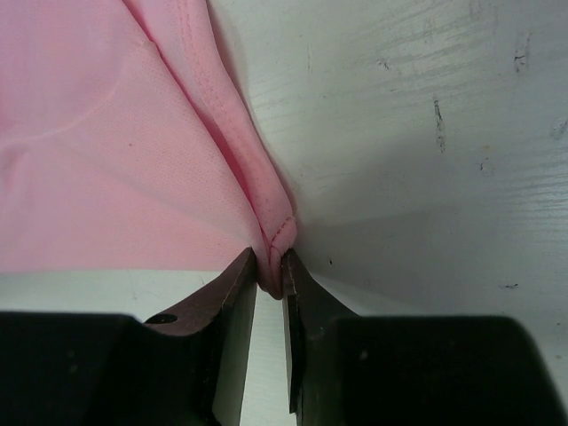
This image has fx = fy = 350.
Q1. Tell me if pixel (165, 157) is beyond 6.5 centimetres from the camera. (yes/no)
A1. Yes.

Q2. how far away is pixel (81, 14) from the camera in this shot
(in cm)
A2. 15 centimetres.

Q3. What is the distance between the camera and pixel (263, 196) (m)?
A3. 0.14 metres.

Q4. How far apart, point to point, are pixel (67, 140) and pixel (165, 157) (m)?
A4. 0.08 metres.

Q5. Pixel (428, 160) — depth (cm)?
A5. 11 centimetres.

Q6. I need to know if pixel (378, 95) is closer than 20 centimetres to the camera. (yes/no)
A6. Yes.

